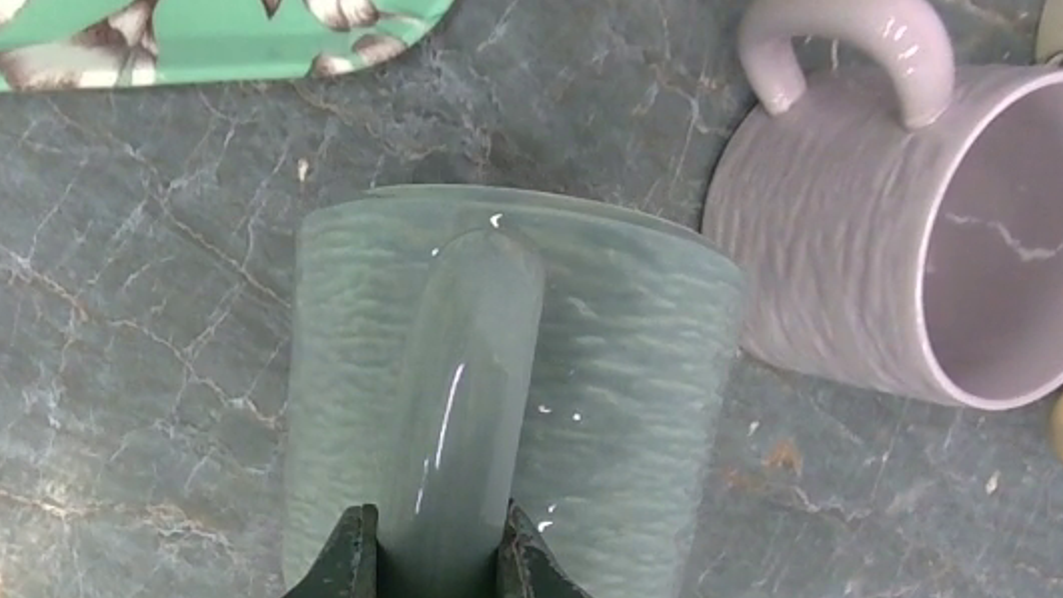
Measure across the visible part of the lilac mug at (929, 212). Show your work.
Physical size ≈ 8.8 cm
Edges: (891, 392), (960, 67)
Apparent size = √((960 - 891)² + (392 - 67)²) = 332 px
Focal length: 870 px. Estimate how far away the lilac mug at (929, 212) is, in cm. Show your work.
Distance = focal length · physical size / apparent size = 870 · 8.8 / 332 = 23.1 cm
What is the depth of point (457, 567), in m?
0.121
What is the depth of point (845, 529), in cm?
35.9
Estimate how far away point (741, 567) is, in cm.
34.4
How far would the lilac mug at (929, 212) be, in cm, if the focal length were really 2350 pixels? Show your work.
Distance = focal length · physical size / apparent size = 2350 · 8.8 / 332 = 62.3 cm
